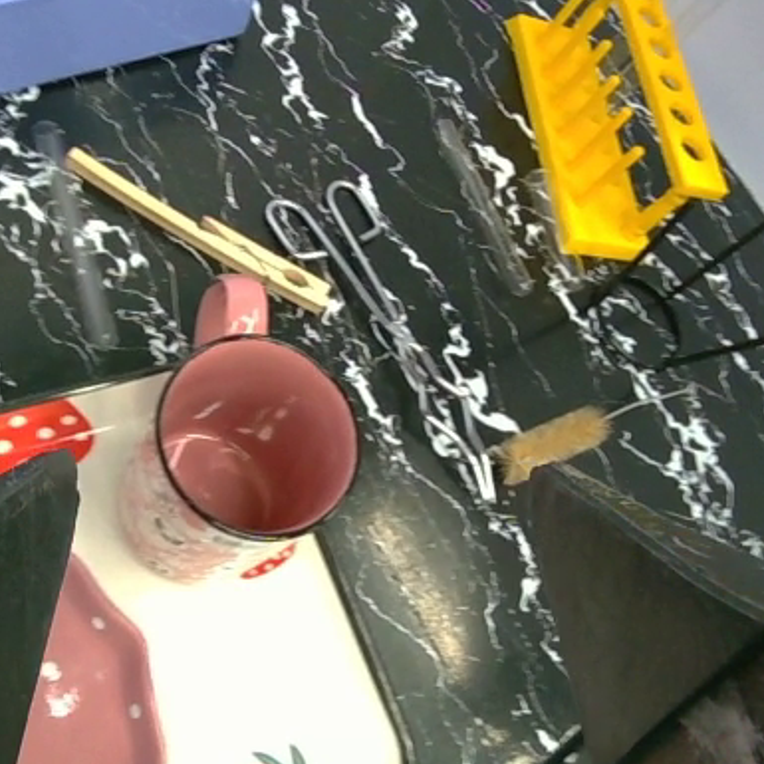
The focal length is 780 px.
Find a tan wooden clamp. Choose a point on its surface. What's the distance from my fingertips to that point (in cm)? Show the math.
Where the fingertips would meet: pixel (306, 477), depth ≈ 14.9 cm
Tan wooden clamp: pixel (199, 231), depth ≈ 46.9 cm
Ahead = object depth − fingertip depth = 46.9 − 14.9 = 32.0 cm
Right of the fingertips ≈ -6.9 cm
Down from the fingertips ≈ -10.7 cm
Total distance = √(ahead² + right² + down²) = √(32.0² + (-6.9)² + (-10.7)²) = 34.4 cm
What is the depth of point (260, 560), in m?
0.37
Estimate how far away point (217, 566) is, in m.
0.34
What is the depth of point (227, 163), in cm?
51.1
